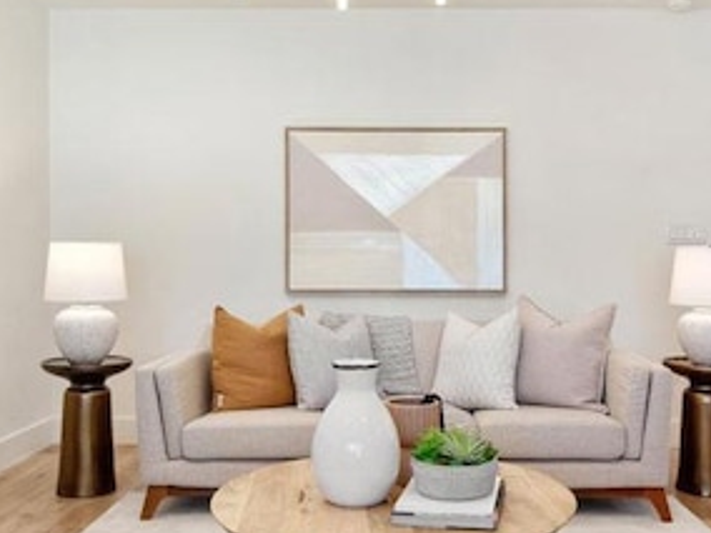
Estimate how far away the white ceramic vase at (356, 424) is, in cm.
212.5
